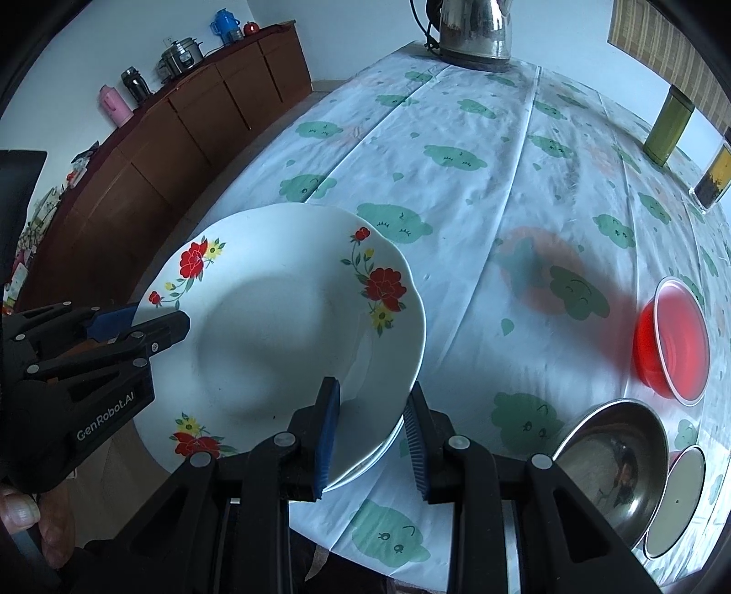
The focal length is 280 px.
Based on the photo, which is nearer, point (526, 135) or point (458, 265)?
point (458, 265)

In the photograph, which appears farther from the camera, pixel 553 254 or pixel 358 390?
pixel 553 254

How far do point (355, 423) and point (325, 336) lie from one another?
5.5cm

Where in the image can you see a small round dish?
(675,498)

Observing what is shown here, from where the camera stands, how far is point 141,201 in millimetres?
1173

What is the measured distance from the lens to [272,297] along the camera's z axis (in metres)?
0.167

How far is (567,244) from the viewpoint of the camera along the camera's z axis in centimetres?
21.5

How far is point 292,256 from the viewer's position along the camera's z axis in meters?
0.170

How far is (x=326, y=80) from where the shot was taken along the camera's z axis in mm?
1776

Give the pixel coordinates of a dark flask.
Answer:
(135, 84)

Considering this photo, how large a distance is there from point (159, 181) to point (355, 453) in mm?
1906

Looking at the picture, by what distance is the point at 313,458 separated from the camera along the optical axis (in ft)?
0.236

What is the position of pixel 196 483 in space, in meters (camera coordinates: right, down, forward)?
(-0.045, 0.044, 0.054)

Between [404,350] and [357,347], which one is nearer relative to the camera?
[404,350]

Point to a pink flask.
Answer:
(114,105)

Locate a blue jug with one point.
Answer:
(226, 25)

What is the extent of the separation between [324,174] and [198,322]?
0.211m

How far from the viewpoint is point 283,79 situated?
1.571 m

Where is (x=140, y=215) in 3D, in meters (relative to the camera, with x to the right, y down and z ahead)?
(-1.388, -0.601, 1.208)

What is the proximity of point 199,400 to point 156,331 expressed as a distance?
50 mm

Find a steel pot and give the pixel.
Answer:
(181, 57)

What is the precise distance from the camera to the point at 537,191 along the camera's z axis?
0.242 metres
